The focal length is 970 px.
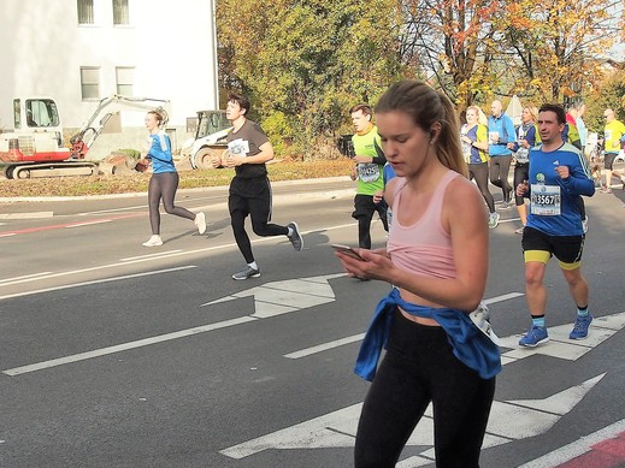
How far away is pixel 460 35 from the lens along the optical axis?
117 feet

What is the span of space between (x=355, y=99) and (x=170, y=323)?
1009 inches

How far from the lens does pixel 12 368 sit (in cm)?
726

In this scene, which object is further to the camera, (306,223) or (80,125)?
(80,125)

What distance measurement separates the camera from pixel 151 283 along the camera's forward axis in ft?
34.8

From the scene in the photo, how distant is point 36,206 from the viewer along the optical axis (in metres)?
21.2

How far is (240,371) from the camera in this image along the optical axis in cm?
699

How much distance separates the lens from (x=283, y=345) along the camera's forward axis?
773cm

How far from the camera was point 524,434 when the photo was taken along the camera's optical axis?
5.52 metres

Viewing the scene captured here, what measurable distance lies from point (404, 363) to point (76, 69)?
37306 millimetres

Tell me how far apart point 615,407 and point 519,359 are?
4.14 ft

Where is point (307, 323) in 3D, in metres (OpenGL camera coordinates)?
(-0.04, -0.79, -8.54)

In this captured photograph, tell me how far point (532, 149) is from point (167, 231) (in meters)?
8.47

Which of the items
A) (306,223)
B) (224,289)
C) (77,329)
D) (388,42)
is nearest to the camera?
(77,329)

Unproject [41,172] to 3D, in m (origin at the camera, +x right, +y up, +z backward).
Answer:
(-8.07, 1.81, -29.52)

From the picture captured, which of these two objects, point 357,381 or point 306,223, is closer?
point 357,381

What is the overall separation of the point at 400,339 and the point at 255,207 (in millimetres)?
7363

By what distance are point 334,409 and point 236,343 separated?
6.40 ft

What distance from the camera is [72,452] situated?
5.41 meters

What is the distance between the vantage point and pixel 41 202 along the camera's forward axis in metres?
21.8

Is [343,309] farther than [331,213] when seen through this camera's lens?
No

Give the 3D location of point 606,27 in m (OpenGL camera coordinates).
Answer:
(10.70, 7.52, -35.61)

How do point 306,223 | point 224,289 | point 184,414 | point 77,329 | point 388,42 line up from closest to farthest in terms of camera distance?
point 184,414 < point 77,329 < point 224,289 < point 306,223 < point 388,42
